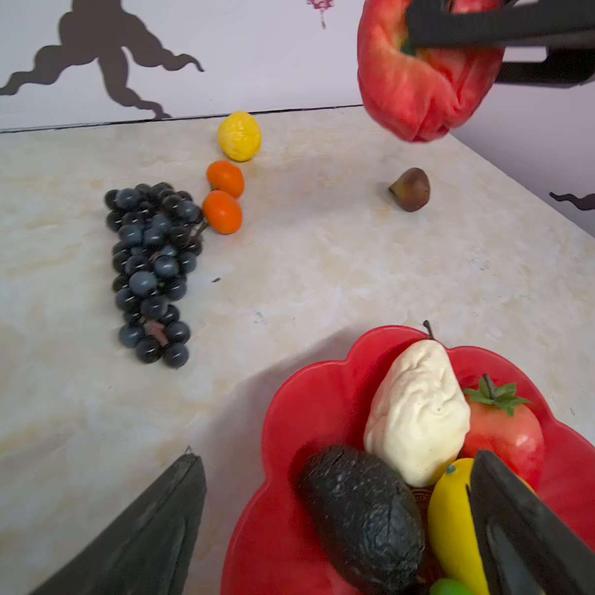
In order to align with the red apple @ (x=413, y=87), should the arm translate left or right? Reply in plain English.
In the photo, the red apple @ (x=413, y=87) is found to the right of the gripper.
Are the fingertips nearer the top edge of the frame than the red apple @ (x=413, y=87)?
No.
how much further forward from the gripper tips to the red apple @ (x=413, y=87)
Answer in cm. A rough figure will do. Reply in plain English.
In the gripper's forward direction, the gap from the tips to the red apple @ (x=413, y=87) measures 10 centimeters.
